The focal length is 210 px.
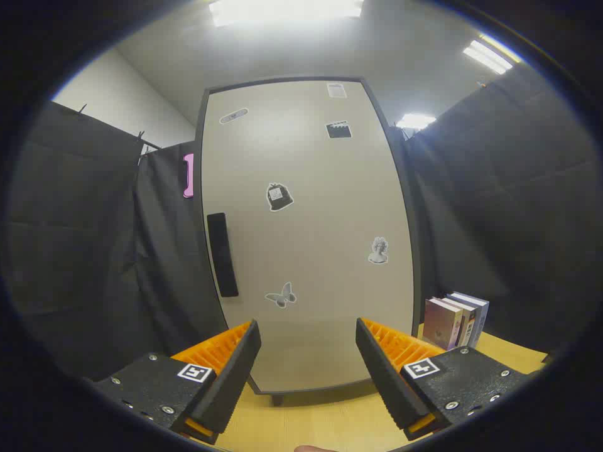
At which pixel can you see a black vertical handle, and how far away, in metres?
(222, 254), 0.327 metres

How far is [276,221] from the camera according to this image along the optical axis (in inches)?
13.26

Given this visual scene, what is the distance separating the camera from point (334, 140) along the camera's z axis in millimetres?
347

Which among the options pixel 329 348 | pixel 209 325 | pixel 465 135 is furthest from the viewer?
pixel 209 325

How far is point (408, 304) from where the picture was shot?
0.331 m

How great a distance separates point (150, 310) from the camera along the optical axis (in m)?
0.752

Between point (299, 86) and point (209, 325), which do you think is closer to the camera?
point (299, 86)

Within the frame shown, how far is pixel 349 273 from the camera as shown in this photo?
33.4 centimetres

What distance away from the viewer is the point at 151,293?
78.5 cm

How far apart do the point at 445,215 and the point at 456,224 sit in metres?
0.081

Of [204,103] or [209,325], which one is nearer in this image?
[204,103]

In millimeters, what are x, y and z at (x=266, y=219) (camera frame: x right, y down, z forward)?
(-59, -13, 337)

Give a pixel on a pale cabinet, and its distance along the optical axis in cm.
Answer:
(304, 238), 33.6 cm

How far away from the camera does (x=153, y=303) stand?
2.538 feet

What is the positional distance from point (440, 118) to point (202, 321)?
1.695 metres

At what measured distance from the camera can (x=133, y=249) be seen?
2.636 feet

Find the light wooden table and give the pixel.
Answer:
[317, 420]

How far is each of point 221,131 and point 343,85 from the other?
298 millimetres

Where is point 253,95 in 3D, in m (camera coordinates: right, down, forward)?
(-0.108, -0.329, 0.354)

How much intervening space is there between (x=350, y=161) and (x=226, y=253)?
283mm
